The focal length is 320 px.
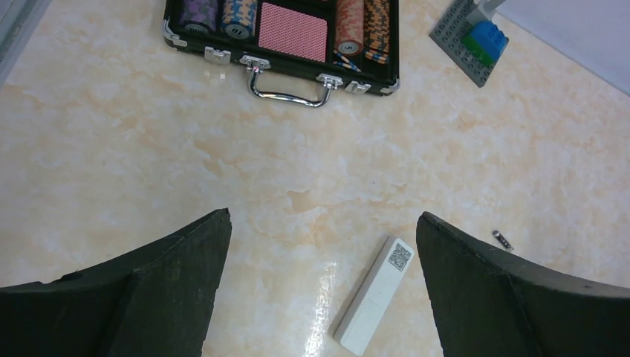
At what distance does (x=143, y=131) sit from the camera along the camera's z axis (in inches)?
13.78

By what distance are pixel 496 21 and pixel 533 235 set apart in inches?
15.69

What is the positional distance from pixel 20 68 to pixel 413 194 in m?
0.478

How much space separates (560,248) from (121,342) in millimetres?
681

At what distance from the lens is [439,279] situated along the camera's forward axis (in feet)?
0.389

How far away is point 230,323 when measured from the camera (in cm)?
35.0

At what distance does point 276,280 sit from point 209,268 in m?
0.264

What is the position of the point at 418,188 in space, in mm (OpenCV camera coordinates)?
(144, 15, 470)

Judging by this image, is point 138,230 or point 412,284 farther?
point 412,284

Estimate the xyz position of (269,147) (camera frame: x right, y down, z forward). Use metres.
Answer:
(-0.063, -0.038, 0.398)

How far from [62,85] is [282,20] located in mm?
256

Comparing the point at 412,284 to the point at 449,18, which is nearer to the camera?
the point at 412,284

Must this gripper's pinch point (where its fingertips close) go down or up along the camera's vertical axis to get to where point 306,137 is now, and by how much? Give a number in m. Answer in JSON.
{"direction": "up", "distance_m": 0.072}

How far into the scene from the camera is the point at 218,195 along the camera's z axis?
0.367 metres

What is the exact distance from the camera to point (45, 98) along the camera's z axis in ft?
1.057

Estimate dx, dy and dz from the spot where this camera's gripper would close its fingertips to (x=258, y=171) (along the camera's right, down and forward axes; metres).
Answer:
(-0.074, -0.028, 0.240)

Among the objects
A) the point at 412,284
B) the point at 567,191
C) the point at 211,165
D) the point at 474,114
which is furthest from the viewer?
the point at 567,191

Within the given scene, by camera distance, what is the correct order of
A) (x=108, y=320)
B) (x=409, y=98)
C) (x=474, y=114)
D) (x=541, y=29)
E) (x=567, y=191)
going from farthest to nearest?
(x=541, y=29) → (x=567, y=191) → (x=474, y=114) → (x=409, y=98) → (x=108, y=320)

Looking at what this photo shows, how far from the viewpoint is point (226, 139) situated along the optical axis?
38.1 centimetres

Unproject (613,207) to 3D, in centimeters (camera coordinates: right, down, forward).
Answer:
(58.4, 5.8, 63.2)

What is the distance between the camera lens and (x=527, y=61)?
0.611 meters

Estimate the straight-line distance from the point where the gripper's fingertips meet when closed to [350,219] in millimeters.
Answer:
278

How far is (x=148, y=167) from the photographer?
13.61 inches

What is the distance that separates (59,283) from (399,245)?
0.391 metres

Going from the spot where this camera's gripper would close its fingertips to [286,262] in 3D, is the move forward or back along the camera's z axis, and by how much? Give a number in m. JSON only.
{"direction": "forward", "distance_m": 0.234}

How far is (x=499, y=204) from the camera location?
52.3cm
